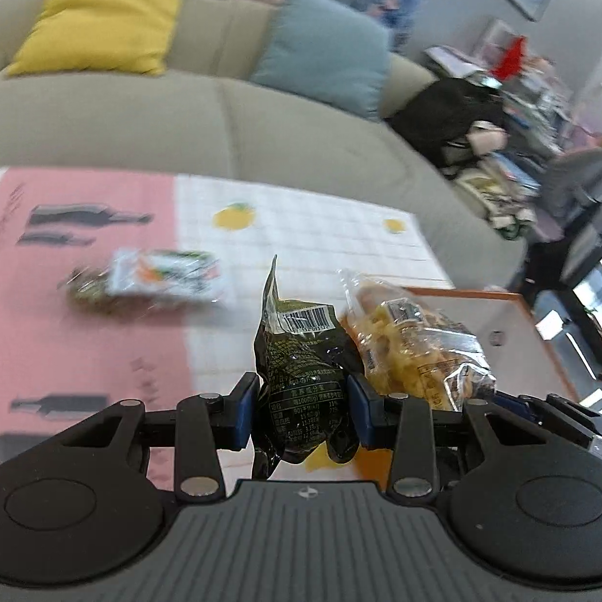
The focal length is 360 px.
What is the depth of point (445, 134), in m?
1.05
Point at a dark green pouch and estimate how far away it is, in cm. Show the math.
Location: (300, 359)
Opposite edges: (256, 367), (361, 369)
Apparent size = √((361 - 256)² + (369 - 367)²) = 105 px
Actual size ≈ 4.2 cm
Depth = focal length × actual size / apparent size = 360 × 4.2 / 105 = 14.4 cm
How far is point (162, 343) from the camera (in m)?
0.34
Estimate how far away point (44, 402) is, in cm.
24.8
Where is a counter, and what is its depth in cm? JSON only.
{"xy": [62, 339], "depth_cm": 29.4}
